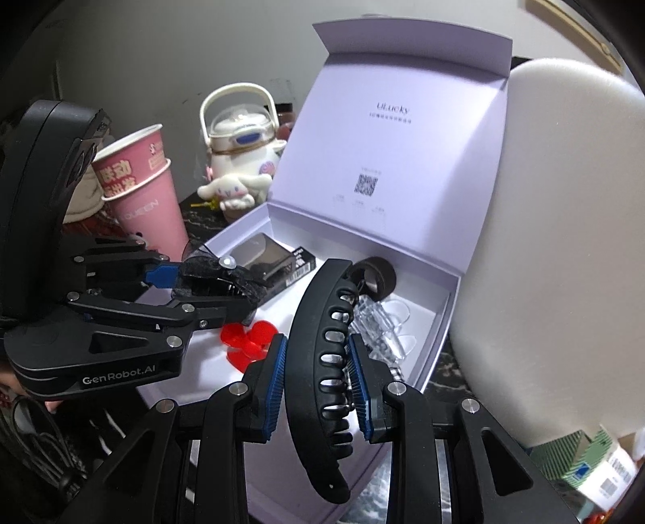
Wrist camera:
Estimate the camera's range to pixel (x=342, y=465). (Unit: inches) About 5.5 in
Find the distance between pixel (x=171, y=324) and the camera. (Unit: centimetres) About 10.1 cm
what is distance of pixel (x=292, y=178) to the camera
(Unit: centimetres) About 25.7 cm
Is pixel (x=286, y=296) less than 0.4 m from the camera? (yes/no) Yes
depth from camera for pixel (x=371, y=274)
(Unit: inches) About 8.6 in
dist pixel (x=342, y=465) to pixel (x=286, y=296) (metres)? About 0.165 m
